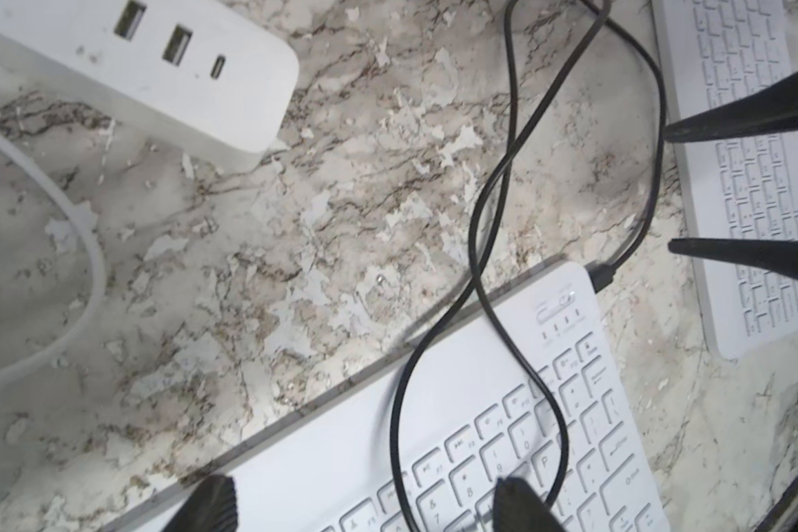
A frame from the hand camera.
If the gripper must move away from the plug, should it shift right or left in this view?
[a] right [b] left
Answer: [b]
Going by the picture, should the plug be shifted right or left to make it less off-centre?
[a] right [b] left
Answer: [b]
